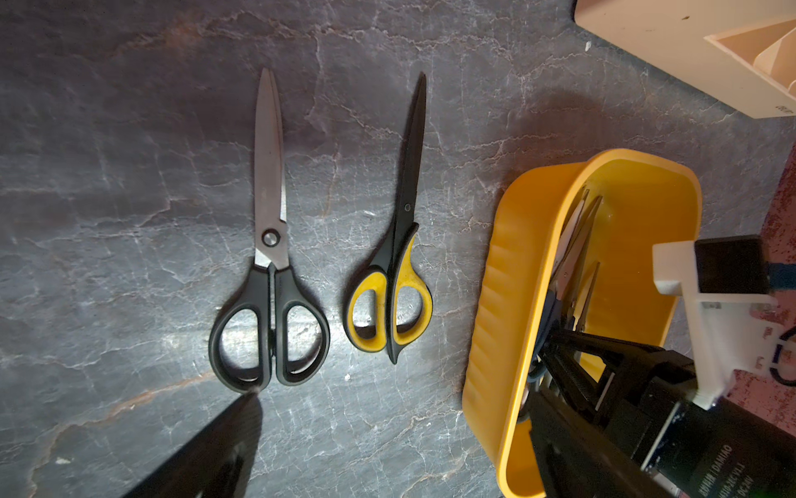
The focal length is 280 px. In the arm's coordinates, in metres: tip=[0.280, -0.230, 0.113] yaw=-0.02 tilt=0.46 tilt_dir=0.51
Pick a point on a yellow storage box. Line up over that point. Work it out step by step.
Yellow storage box: pixel (651, 192)
Going straight down, the gripper lands at: (334, 292)
Error right in the picture ≈ 0.252 m
Error up in the picture ≈ 0.058 m
Picture right, in the arm's axes = (cos(yaw), sin(yaw)) = (cos(-0.02), sin(-0.02)) = (1.000, -0.020)
Picture up, in the arm's axes = (-sin(yaw), cos(yaw)) = (0.020, 1.000)
Move = error right × picture right + error up × picture up = 0.252 × (1.000, -0.020) + 0.058 × (0.020, 1.000) = (0.253, 0.053) m
Goal = tip + move = (0.280, -0.230) + (0.253, 0.053) = (0.533, -0.177) m
Length of the move = √(0.253² + 0.053²) = 0.258 m
Already lined up (within 0.02 m)? 0.258 ≥ 0.02, so no
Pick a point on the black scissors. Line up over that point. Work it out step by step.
Black scissors: pixel (272, 263)
Going straight down, the gripper lands at: (334, 292)
Error right in the picture ≈ -0.035 m
Error up in the picture ≈ 0.024 m
Picture right, in the arm's axes = (cos(yaw), sin(yaw)) = (cos(-0.02), sin(-0.02)) = (1.000, -0.020)
Picture up, in the arm's axes = (-sin(yaw), cos(yaw)) = (0.020, 1.000)
Move = error right × picture right + error up × picture up = -0.035 × (1.000, -0.020) + 0.024 × (0.020, 1.000) = (-0.035, 0.025) m
Goal = tip + move = (0.280, -0.230) + (-0.035, 0.025) = (0.245, -0.205) m
Length of the move = √((-0.035)² + 0.025²) = 0.043 m
Already lined up (within 0.02 m)? 0.043 ≥ 0.02, so no
